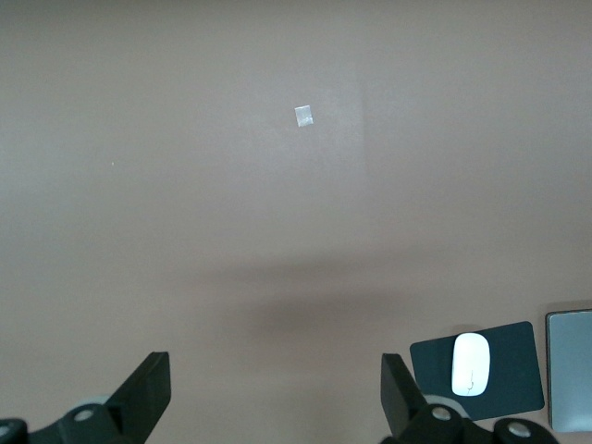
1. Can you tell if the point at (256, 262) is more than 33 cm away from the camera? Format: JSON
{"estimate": true}
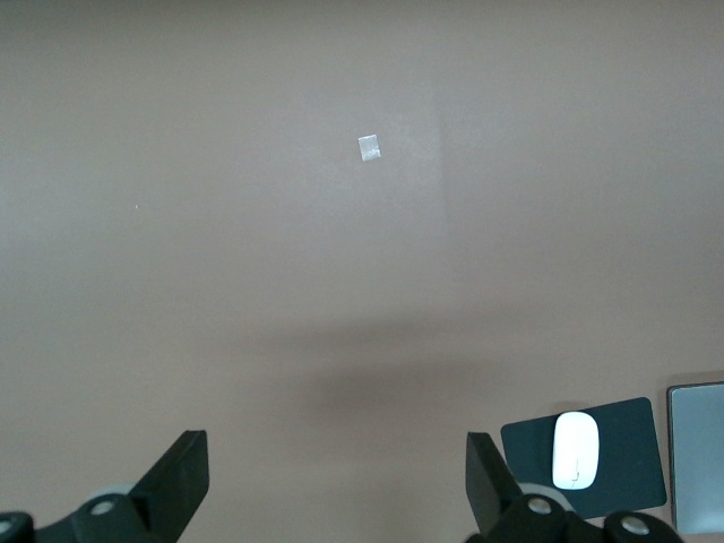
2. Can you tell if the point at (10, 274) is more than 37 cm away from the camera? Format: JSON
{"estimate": true}
